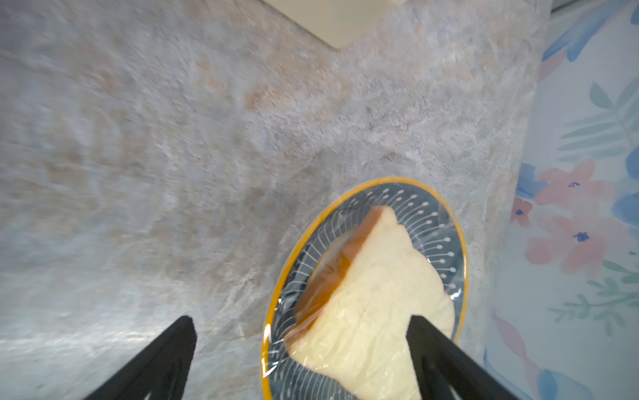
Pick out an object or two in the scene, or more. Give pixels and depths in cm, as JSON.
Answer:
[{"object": "yellow-rimmed blue plate", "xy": [408, 182], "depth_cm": 18.1}]

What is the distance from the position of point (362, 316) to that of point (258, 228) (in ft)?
0.314

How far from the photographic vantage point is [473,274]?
0.304 m

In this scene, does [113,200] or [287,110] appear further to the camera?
[287,110]

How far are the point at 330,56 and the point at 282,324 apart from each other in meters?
0.187

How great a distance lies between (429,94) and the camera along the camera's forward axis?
0.236m

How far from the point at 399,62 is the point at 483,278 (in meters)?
0.294

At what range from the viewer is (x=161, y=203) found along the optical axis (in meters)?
0.134

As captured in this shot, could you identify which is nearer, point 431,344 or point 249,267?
point 431,344

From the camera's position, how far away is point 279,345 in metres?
0.141

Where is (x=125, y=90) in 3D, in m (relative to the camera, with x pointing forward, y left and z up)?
(0.122, 0.098, 0.056)

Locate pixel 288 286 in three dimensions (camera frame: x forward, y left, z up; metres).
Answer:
(0.140, 0.011, -0.050)

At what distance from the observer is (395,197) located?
0.583ft

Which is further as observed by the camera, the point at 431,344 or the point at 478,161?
the point at 478,161

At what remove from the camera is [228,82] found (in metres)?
0.146

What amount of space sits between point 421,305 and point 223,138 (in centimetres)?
20.2

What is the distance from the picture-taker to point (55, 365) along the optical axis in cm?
11.9

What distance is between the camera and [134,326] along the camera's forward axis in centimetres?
13.4
